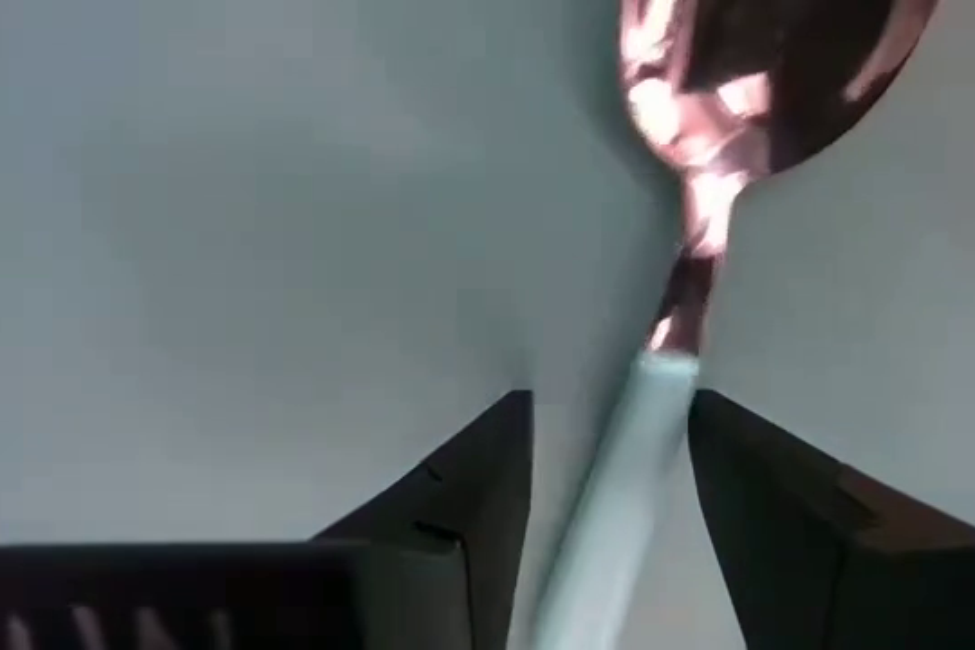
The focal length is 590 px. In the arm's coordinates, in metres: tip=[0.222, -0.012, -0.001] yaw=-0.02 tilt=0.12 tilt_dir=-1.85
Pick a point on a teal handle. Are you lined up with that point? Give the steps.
Teal handle: pixel (627, 488)
Where the gripper would land: (627, 422)
Offset right in the image: about 0.000 m
Offset up in the image: about -0.013 m
Image right, in the arm's axes = (cos(yaw), sin(yaw)) = (cos(-0.02), sin(-0.02)) = (1.000, -0.020)
Image up, in the arm's axes = (-sin(yaw), cos(yaw)) = (0.020, 1.000)
Move = offset right * image right + offset up * image up = 0.000 * (1.000, -0.020) + (-0.013) * (0.020, 1.000) = (0.000, -0.013) m
Target = tip + move = (0.222, -0.012) + (0.000, -0.013) = (0.222, -0.025) m
Length of the move = sqrt(0.000^2 + (-0.013)^2) = 0.013 m
Lined up (within 0.02 m)? 0.013 < 0.02, so yes
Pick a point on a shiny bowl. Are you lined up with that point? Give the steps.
Shiny bowl: pixel (771, 74)
Where the gripper would land: (627, 422)
Offset right in the image: about 0.017 m
Offset up in the image: about 0.059 m
Image right, in the arm's axes = (cos(yaw), sin(yaw)) = (cos(-0.02), sin(-0.02)) = (1.000, -0.020)
Image up, in the arm's axes = (-sin(yaw), cos(yaw)) = (0.020, 1.000)
Move = offset right * image right + offset up * image up = 0.017 * (1.000, -0.020) + 0.059 * (0.020, 1.000) = (0.018, 0.059) m
Target = tip + move = (0.222, -0.012) + (0.018, 0.059) = (0.240, 0.047) m
Length of the move = sqrt(0.018^2 + 0.059^2) = 0.062 m
Lined up (within 0.02 m)? 0.062 >= 0.02, so no
